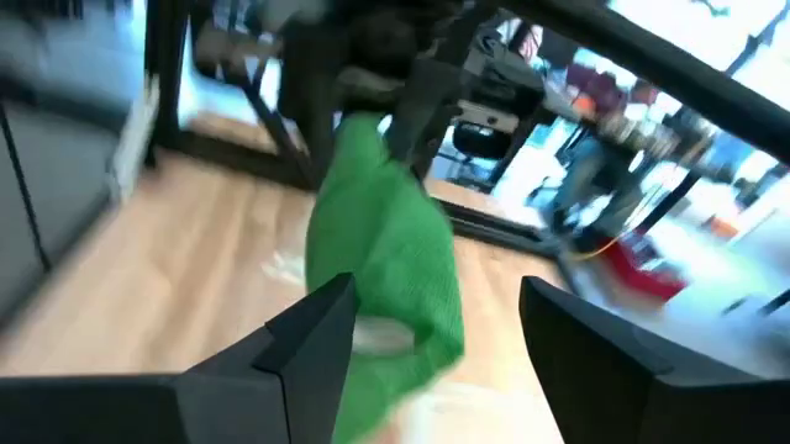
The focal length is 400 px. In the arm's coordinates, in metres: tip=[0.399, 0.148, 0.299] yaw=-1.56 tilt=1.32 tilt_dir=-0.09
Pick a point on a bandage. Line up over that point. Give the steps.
Bandage: pixel (384, 278)
Going straight down, the gripper lands at: (429, 310)
Gap right in the image ≈ -0.015 m
Gap up in the image ≈ 0.006 m
Image right, in the arm's axes = (cos(yaw), sin(yaw)) = (cos(-1.56), sin(-1.56)) = (0.011, -1.000)
Image up, in the arm's axes = (-sin(yaw), cos(yaw)) = (1.000, 0.011)
Move = gap right × image right + gap up × image up = -0.015 × (0.011, -1.000) + 0.006 × (1.000, 0.011) = (0.006, 0.015) m
Target = tip + move = (0.399, 0.148) + (0.006, 0.015) = (0.405, 0.163) m
Length of the move = √(0.006² + 0.015²) = 0.016 m
Lined up before moving (within 0.02 m)? 0.016 < 0.02, so yes
